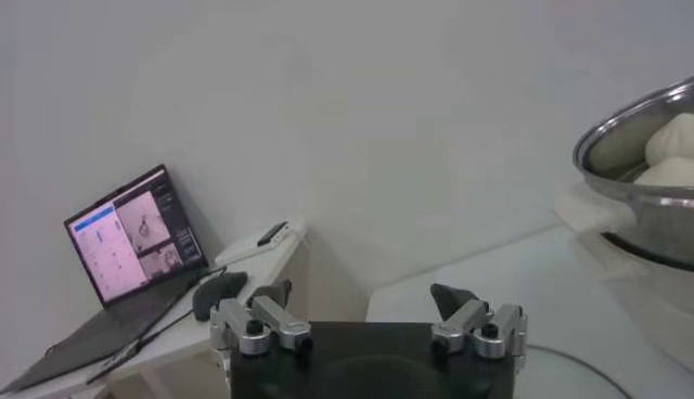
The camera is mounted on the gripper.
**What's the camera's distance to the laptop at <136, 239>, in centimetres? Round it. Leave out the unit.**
84

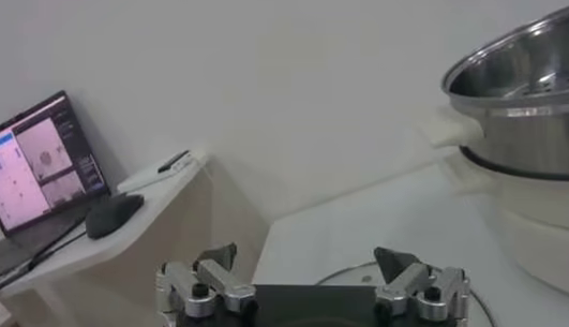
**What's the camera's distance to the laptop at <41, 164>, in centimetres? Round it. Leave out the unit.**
83

